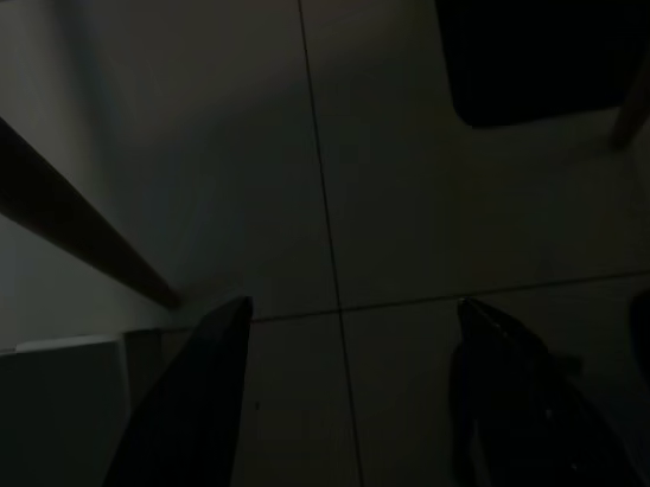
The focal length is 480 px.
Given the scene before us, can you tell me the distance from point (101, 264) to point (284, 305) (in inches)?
11.47

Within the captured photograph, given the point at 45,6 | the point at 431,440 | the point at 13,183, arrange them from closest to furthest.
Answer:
the point at 13,183, the point at 431,440, the point at 45,6

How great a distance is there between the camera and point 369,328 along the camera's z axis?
706 mm

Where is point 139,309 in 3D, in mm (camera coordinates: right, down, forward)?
(-299, 108, 759)

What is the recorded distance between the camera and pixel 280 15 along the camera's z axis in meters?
0.792

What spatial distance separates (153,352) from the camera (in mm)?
716

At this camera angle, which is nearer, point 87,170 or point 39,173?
point 39,173

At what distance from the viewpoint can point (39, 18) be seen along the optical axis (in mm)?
857

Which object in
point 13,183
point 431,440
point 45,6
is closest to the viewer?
point 13,183

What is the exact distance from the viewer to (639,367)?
0.657 metres

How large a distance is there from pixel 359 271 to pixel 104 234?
36.8 centimetres

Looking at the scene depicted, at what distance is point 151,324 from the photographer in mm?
753

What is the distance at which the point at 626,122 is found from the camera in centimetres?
61.9

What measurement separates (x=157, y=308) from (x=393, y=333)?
0.374 meters

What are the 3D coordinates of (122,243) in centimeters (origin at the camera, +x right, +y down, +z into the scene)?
(-22.7, 0.0, 53.1)

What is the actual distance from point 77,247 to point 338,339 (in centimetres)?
39.2

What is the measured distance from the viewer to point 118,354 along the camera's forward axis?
0.649 m

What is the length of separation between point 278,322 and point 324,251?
13.0cm

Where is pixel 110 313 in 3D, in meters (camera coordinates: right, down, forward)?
(-0.349, 0.115, 0.767)

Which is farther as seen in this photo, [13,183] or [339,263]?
[339,263]

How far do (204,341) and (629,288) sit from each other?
74.6cm

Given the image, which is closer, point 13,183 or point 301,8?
point 13,183

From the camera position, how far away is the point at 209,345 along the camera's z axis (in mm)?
86
